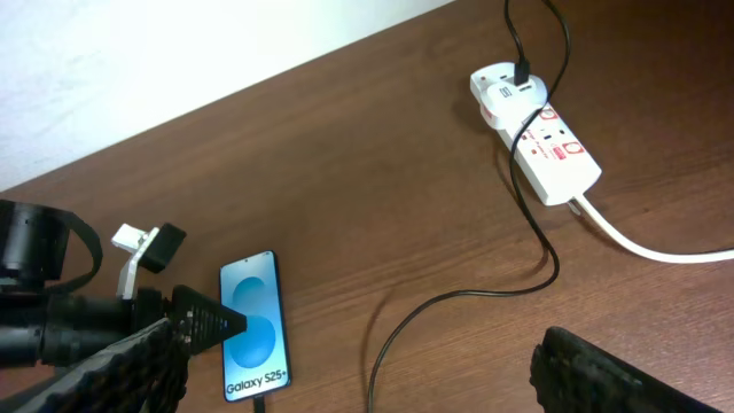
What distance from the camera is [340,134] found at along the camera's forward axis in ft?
1.750

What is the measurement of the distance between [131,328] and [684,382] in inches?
18.40

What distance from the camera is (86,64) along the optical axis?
1.731 feet

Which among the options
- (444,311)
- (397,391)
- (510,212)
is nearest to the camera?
(397,391)

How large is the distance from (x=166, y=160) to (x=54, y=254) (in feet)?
1.061

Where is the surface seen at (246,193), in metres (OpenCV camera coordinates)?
(-0.166, -0.017, 0.524)

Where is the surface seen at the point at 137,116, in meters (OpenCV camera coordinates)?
(-0.378, -0.149, 0.617)

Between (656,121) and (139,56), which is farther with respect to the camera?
(139,56)

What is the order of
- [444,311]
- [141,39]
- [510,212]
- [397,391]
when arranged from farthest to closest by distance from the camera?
[141,39], [510,212], [444,311], [397,391]

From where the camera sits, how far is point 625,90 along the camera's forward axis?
1.507 ft

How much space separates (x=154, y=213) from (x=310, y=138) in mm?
256

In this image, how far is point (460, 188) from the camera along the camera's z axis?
44.7cm

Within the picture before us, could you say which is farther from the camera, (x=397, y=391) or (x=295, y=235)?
(x=295, y=235)

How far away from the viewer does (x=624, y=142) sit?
42.6 centimetres

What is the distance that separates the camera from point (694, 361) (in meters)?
0.315

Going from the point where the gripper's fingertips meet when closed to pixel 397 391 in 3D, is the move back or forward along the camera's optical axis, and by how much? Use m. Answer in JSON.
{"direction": "forward", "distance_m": 0.262}

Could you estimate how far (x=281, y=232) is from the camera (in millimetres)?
477

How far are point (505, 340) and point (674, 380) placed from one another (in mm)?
136

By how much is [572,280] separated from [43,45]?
70.9cm

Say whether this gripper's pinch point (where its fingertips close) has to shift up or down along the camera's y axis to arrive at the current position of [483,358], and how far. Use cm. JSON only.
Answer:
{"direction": "down", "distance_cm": 11.1}

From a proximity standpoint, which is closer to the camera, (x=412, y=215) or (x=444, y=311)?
(x=444, y=311)

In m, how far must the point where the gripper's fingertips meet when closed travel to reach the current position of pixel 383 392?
0.303

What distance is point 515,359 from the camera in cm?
34.7

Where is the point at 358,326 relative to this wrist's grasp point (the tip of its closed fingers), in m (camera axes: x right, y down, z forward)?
(-0.005, 0.094, 0.301)

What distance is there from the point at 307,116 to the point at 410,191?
0.696ft

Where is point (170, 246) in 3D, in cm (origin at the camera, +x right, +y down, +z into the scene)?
(-19.1, 4.0, 36.5)

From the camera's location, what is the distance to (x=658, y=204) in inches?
15.09
